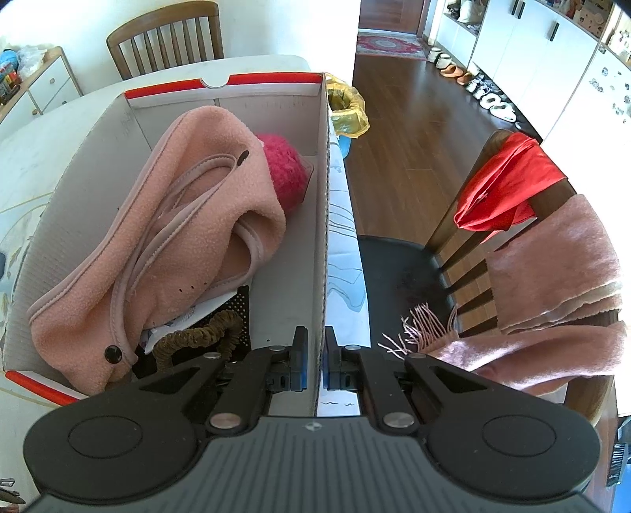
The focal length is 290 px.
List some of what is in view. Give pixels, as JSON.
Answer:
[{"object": "pink fringed scarf", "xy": [552, 276]}, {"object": "yellow bag", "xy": [349, 109]}, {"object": "pale table", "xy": [36, 158]}, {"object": "pink fleece garment", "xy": [189, 237]}, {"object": "brown coiled cord", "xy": [197, 336]}, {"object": "wooden chair", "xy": [446, 224]}]

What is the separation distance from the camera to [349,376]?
96 mm

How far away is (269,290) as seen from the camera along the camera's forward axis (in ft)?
0.76

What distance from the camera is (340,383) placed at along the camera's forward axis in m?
0.10
